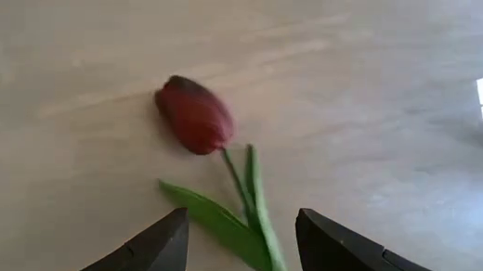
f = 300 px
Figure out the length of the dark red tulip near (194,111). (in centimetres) 4.9
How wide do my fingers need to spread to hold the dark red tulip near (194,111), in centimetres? 3.2
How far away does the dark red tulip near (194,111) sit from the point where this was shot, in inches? 6.6
